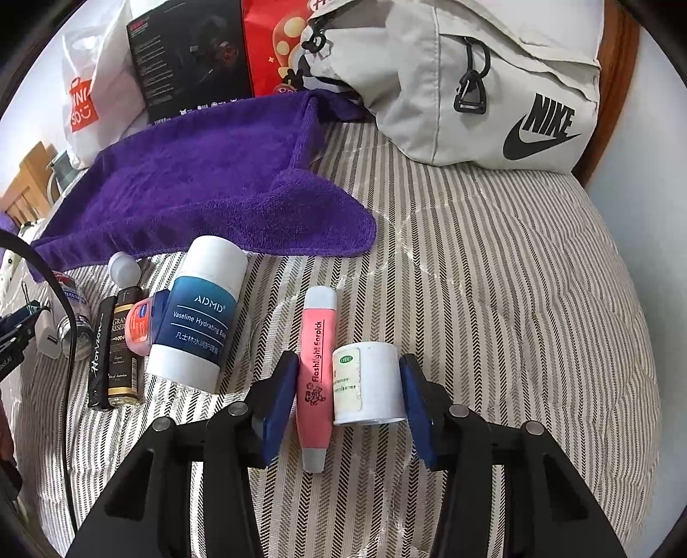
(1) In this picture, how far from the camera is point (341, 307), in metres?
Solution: 0.139 m
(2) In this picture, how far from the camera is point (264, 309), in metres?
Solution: 0.138 m
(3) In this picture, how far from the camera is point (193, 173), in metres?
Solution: 0.205 m
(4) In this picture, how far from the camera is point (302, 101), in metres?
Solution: 0.225 m
